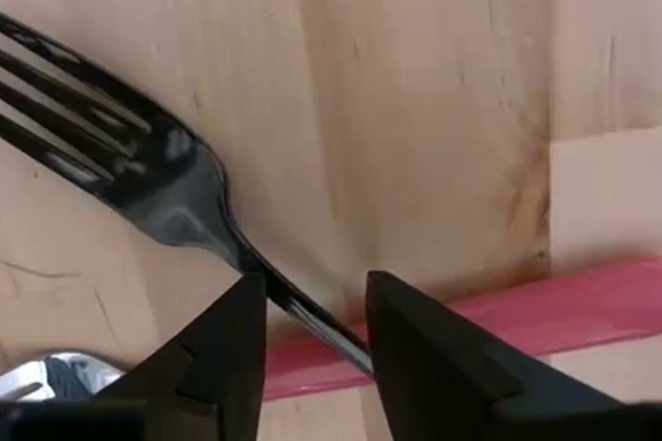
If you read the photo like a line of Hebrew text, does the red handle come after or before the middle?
before

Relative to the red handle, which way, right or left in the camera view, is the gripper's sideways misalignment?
left

